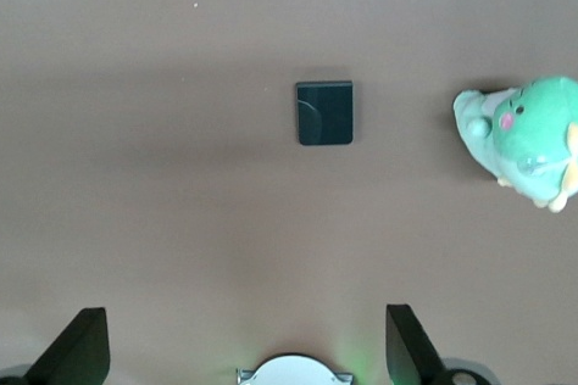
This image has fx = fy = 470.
Question: Up or down, and how much, to bring the fingers in line with the pale green soft toy in the wrist camera picture? A rough figure will do.
Answer: 4 cm up

